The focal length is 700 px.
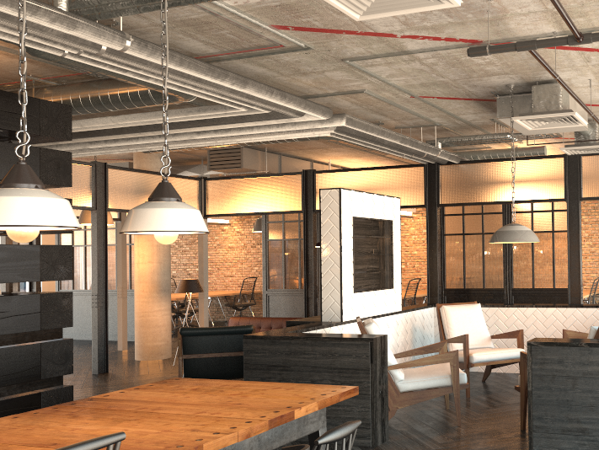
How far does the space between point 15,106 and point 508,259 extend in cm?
657

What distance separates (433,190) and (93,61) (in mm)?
5511

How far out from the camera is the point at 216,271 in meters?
17.7

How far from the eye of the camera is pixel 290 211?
35.4 ft

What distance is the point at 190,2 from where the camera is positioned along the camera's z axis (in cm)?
423

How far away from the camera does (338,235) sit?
6859mm

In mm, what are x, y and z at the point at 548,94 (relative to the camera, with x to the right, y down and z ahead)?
(2322, -1245, 6321)

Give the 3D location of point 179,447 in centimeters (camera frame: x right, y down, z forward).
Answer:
(-39, 77, 257)

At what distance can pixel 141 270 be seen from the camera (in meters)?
11.1

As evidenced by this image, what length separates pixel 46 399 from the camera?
6.20 metres

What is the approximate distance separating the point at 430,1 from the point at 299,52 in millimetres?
2476

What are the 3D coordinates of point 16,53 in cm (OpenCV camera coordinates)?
(-214, -134, 627)

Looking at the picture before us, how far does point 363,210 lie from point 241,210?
4347 mm

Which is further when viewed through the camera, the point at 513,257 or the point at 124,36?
the point at 513,257

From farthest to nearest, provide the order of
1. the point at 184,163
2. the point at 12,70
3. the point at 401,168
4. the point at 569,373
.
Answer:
the point at 184,163 > the point at 401,168 > the point at 12,70 > the point at 569,373

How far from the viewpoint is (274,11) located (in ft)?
16.2

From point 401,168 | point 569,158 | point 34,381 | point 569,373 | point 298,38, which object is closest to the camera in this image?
point 569,373

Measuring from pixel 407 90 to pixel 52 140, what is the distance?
3129 mm

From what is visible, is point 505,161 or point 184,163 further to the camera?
point 184,163

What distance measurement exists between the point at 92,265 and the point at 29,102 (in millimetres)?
4134

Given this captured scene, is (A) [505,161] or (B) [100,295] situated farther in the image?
(B) [100,295]

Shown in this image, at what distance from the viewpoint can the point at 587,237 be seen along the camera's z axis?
1280 cm

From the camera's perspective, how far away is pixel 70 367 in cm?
639
